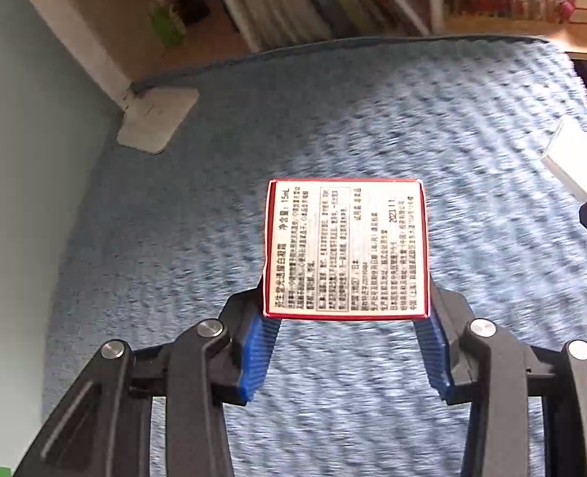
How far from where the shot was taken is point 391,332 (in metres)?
0.248

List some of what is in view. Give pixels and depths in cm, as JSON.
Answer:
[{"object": "white stand", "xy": [155, 119], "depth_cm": 45.4}, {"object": "white packet", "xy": [582, 162], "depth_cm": 10.1}, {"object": "small red-edged white box", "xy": [345, 247], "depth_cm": 8.7}, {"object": "blue rug", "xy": [290, 130], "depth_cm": 35.6}]

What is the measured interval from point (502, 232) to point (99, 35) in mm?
615

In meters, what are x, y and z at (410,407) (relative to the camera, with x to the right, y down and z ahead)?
(0.082, 0.132, 0.221)

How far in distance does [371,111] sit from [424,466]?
34.0 cm

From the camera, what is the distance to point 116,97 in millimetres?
429

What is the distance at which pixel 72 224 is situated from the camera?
445 mm

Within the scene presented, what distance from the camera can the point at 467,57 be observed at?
0.311 meters

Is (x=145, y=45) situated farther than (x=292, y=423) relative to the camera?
Yes

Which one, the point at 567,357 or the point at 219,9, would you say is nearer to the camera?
the point at 567,357

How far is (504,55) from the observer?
29.4 centimetres

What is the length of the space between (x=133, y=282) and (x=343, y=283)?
0.344 metres

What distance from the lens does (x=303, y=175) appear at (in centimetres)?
32.9

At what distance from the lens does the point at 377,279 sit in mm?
84

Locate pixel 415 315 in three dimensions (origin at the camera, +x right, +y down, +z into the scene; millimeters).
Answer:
(31, 21, 81)

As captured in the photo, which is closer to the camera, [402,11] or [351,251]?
[351,251]

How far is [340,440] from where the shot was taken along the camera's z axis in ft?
0.755

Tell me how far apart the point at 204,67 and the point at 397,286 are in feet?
1.643
